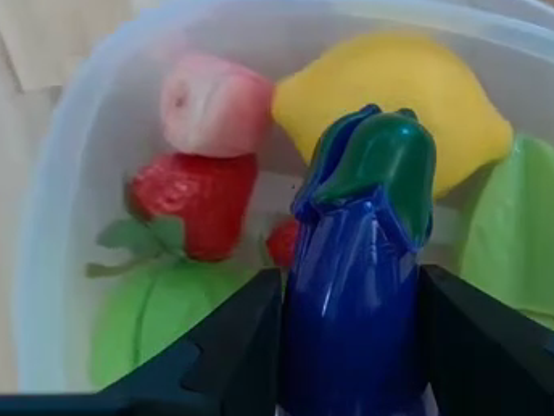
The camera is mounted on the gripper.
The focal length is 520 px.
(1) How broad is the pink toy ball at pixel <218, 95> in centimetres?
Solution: Approx. 2.7 centimeters.
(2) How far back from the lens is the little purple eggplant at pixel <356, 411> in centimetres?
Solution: Approx. 9.3 centimeters.
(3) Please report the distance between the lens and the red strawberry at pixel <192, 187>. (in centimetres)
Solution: Approx. 13.2 centimeters.
